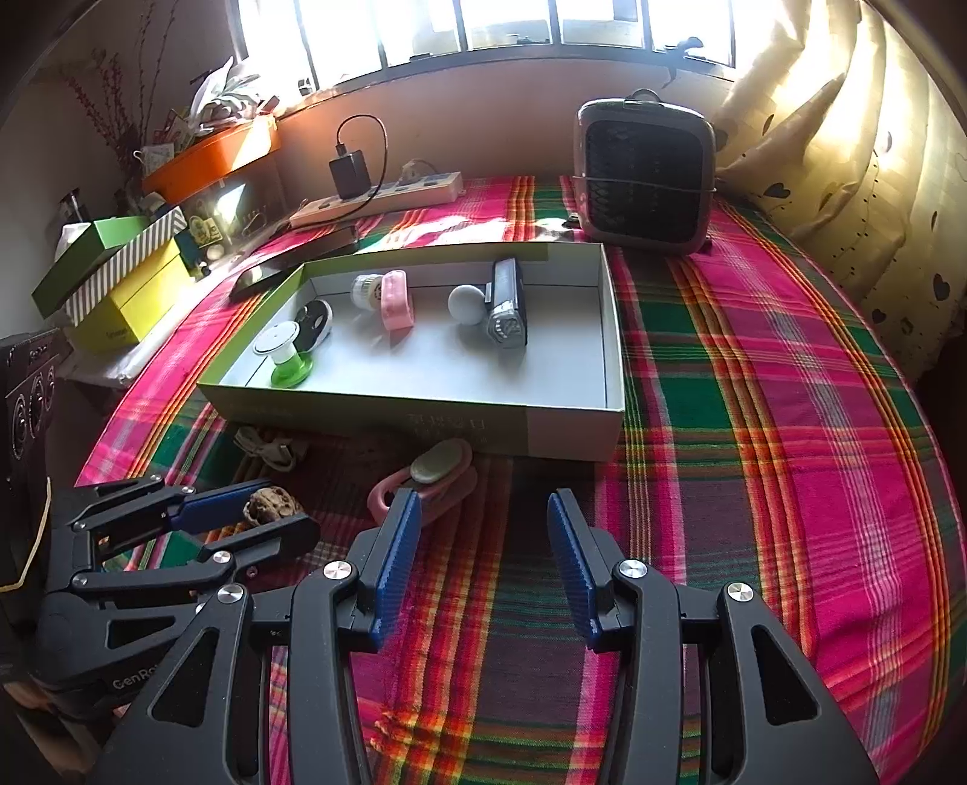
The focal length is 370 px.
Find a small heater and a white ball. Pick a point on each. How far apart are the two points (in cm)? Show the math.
Small heater: at (642, 156), depth ≈ 22.0 cm
White ball: at (465, 304), depth ≈ 22.4 cm
Gap in the image plane ≈ 18.6 cm
Depth gap = 22.4 - 22.0 = 0.4 cm
Total distance = √(gap in the image plane² + depth gap²) = √(18.6² + 0.4²) = 18.6 cm
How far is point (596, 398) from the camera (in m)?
0.183
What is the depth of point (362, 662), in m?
0.115
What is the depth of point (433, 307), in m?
0.256
